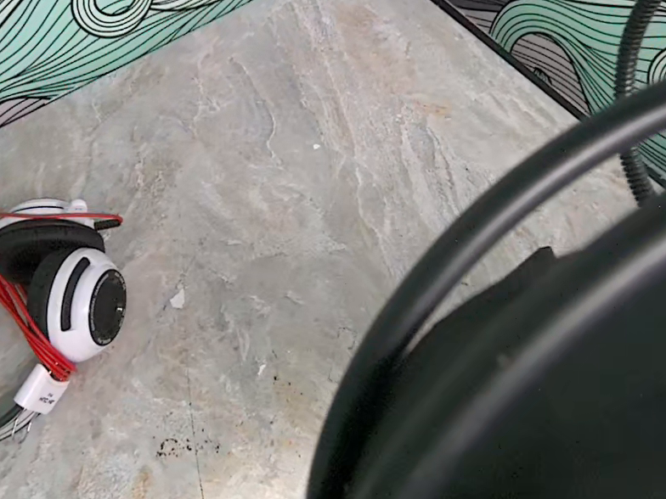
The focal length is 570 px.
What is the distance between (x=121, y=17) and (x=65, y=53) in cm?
8.2

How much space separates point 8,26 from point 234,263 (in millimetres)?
361

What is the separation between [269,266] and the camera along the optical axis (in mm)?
629

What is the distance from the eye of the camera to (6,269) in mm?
521

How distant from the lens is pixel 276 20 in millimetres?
808

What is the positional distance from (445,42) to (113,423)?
24.98 inches

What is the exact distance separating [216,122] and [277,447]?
1.235ft

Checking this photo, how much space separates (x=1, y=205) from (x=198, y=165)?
0.725ft

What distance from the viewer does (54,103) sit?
0.699 metres

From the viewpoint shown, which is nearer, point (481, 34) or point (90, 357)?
point (90, 357)

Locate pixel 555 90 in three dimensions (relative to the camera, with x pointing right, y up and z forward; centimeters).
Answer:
(34.0, 23.0, 87.6)

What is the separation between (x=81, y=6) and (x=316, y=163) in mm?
335

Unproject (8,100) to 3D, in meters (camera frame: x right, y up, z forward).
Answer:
(-0.401, 0.173, 0.685)

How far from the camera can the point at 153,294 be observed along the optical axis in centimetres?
60.1

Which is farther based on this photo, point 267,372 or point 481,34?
point 481,34

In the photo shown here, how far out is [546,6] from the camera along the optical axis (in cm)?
81.3

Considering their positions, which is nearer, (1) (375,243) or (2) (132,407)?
(2) (132,407)

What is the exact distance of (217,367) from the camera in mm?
574

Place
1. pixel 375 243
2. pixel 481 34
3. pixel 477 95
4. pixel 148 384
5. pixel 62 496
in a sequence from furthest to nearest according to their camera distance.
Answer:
1. pixel 481 34
2. pixel 477 95
3. pixel 375 243
4. pixel 148 384
5. pixel 62 496

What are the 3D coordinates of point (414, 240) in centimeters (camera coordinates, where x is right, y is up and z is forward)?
(9.3, 1.1, 66.4)

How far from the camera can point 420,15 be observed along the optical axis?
84.4 centimetres

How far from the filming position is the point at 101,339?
0.526 metres

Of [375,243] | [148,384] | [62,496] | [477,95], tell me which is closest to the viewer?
[62,496]
